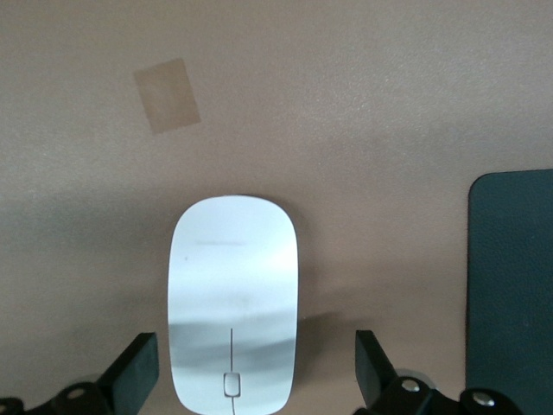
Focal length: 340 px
Question: Gripper needs to go left or right to reach the mouse @ 233,303?
Answer: left

Question: For alignment with the mouse @ 233,303, how much vertical motion in the tool frame does the gripper need?
Answer: up by 0.022m

